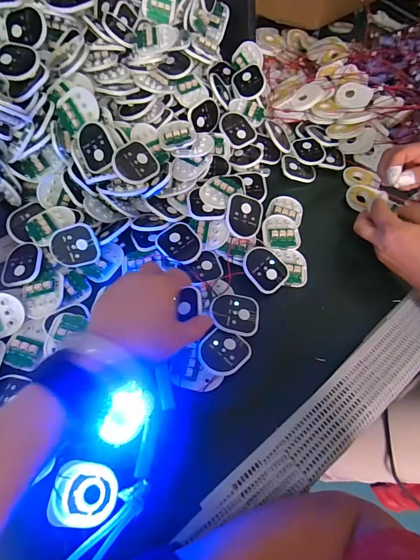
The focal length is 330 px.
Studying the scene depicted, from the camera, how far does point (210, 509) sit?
29.4 cm

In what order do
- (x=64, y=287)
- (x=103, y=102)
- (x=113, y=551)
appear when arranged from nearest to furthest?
(x=113, y=551)
(x=64, y=287)
(x=103, y=102)

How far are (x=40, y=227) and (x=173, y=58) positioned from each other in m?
0.32

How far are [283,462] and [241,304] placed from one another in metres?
0.17

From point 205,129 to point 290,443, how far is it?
43.8cm

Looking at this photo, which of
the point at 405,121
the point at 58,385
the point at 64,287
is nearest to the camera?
the point at 58,385

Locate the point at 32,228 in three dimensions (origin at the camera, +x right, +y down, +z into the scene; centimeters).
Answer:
(-22.1, -6.5, 41.0)

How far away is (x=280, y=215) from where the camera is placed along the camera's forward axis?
0.47m

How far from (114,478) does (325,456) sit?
0.663 feet

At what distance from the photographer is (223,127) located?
497 millimetres

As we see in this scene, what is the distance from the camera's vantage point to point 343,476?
507 mm

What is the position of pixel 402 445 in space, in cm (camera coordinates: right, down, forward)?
(27.7, 23.8, 47.3)

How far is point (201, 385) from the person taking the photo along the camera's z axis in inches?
13.71

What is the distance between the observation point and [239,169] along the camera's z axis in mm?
489

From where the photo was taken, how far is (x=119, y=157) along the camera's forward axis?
1.305 feet

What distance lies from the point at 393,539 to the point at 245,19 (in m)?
0.64

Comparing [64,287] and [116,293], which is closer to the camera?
[116,293]

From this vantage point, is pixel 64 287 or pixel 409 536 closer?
pixel 409 536

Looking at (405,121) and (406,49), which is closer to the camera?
(405,121)

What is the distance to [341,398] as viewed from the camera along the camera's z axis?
0.35 meters

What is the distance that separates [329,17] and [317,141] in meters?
0.35

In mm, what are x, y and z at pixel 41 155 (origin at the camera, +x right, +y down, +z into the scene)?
(-220, -163, 430)

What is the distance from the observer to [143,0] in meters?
0.49
